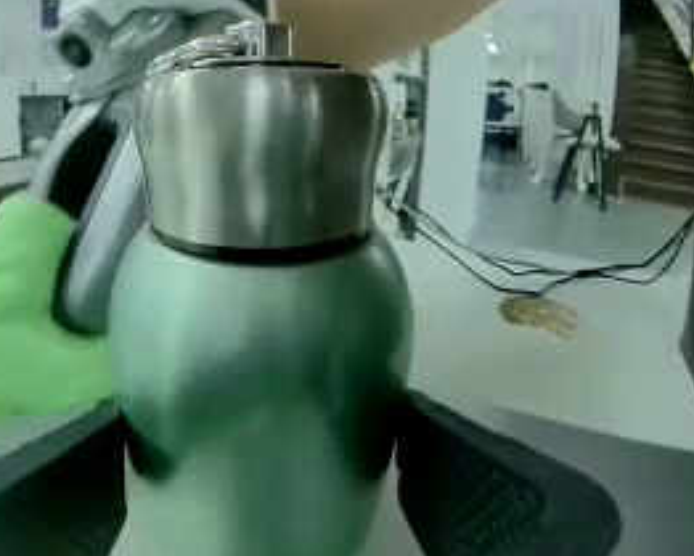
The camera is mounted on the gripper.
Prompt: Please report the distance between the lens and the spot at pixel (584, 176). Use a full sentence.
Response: The spot at pixel (584, 176) lies at roughly 10.0 ft from the camera.

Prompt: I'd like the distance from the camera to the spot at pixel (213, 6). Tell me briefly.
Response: The spot at pixel (213, 6) sits 0.4 ft from the camera.

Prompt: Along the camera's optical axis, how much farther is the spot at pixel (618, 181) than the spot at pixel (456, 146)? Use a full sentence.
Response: The spot at pixel (618, 181) is more remote from the camera than the spot at pixel (456, 146) by 4.3 ft.

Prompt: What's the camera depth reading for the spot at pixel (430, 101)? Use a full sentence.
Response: The estimated depth of the spot at pixel (430, 101) from the camera is 5.3 ft.

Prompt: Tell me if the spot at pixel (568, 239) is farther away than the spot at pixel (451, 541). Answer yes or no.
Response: yes

